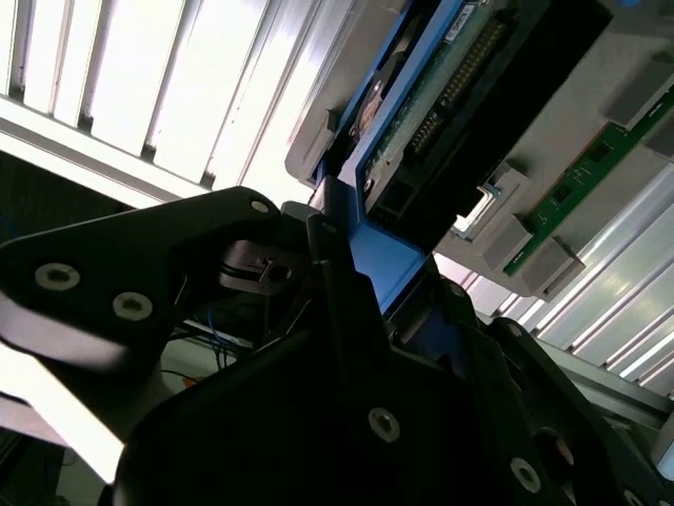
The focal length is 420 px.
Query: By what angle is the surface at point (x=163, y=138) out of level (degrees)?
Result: 0
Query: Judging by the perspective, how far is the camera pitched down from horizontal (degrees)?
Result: 58
